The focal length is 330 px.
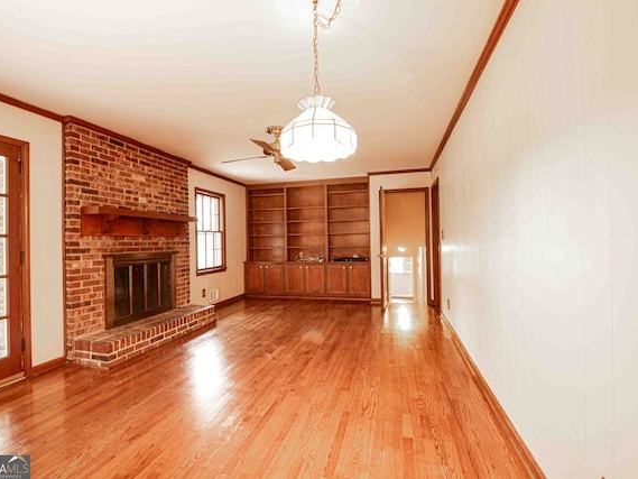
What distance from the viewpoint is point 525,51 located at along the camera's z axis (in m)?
1.69

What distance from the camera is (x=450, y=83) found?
2.77 metres

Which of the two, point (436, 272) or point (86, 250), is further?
point (436, 272)

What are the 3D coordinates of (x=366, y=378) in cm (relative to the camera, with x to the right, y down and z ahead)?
(41, 121, 289)

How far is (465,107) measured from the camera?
306cm

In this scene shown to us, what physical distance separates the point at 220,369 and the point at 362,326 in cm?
214

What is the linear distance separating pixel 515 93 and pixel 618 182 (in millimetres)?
1049

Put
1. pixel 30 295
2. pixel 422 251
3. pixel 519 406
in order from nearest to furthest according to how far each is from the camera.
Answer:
1. pixel 519 406
2. pixel 30 295
3. pixel 422 251

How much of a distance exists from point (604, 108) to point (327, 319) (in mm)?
4445

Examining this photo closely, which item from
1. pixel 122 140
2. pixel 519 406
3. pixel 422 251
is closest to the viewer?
pixel 519 406

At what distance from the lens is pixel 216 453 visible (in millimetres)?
1886

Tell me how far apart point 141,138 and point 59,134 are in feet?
2.88

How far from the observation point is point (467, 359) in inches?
125

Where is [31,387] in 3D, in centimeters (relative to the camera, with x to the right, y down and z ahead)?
(-245, 126, 283)

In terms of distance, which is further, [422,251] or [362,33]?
[422,251]

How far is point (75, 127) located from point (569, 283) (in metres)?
4.35

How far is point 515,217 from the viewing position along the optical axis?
1882 millimetres

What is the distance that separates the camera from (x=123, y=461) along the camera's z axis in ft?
6.00

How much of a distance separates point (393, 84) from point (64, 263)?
362cm

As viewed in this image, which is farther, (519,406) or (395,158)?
(395,158)

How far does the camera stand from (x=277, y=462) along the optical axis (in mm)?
1804

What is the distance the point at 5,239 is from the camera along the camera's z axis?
9.59ft

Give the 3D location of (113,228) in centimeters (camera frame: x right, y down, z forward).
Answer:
(-238, -13, 386)
